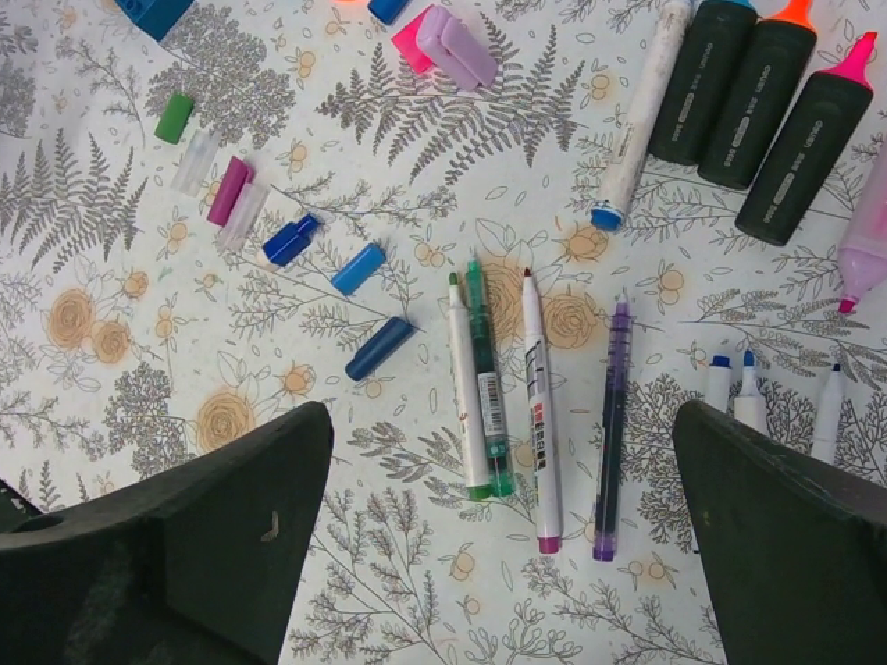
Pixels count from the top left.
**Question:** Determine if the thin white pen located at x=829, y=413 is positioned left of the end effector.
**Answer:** nope

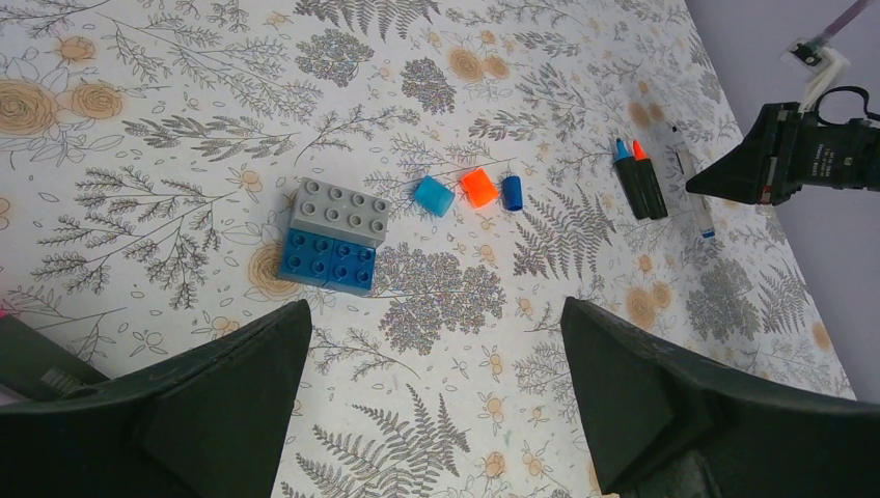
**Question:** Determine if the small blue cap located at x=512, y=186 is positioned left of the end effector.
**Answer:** nope

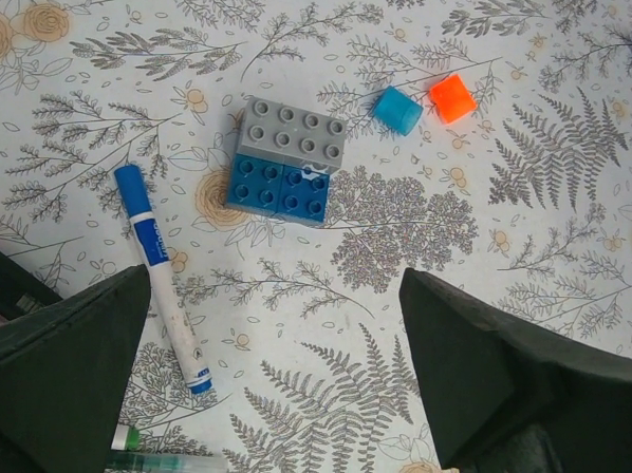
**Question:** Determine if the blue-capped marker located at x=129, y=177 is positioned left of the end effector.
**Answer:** yep

